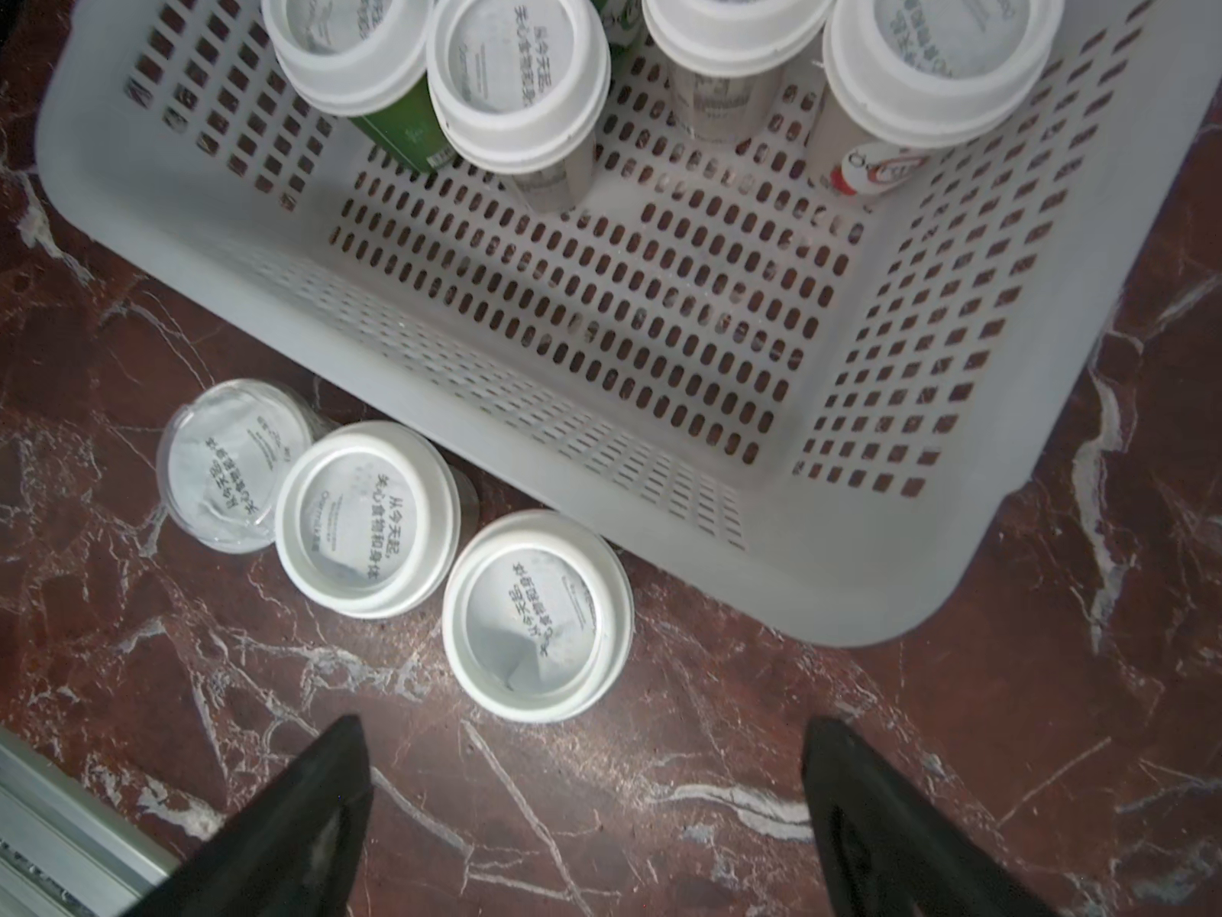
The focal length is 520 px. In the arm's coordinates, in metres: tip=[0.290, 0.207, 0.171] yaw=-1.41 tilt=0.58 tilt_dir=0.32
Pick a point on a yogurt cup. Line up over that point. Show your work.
Yogurt cup: pixel (541, 600)
Going straight down, the gripper lands at: (609, 634)
Error right in the picture ≈ -0.027 m
Error up in the picture ≈ 0.007 m
Picture right, in the arm's axes = (cos(yaw), sin(yaw)) = (cos(-1.41), sin(-1.41)) = (0.160, -0.987)
Picture up, in the arm's axes = (-sin(yaw), cos(yaw)) = (0.987, 0.160)
Move = error right × picture right + error up × picture up = -0.027 × (0.160, -0.987) + 0.007 × (0.987, 0.160) = (0.003, 0.028) m
New position = tip + move = (0.290, 0.207) + (0.003, 0.028) = (0.293, 0.235) m
Distance to move = √(0.003² + 0.028²) = 0.028 m
Lined up already (within 0.02 m)? 0.028 ≥ 0.02, so no
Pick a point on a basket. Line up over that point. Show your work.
Basket: pixel (764, 374)
Going straight down, the gripper lands at: (609, 634)
Error right in the picture ≈ 0.072 m
Error up in the picture ≈ 0.103 m
Picture right, in the arm's axes = (cos(yaw), sin(yaw)) = (cos(-1.41), sin(-1.41)) = (0.160, -0.987)
Picture up, in the arm's axes = (-sin(yaw), cos(yaw)) = (0.987, 0.160)
Move = error right × picture right + error up × picture up = 0.072 × (0.160, -0.987) + 0.103 × (0.987, 0.160) = (0.113, -0.055) m
New position = tip + move = (0.290, 0.207) + (0.113, -0.055) = (0.403, 0.152) m
Distance to move = √(0.113² + (-0.055)²) = 0.126 m
Lined up already (within 0.02 m)? 0.126 ≥ 0.02, so no
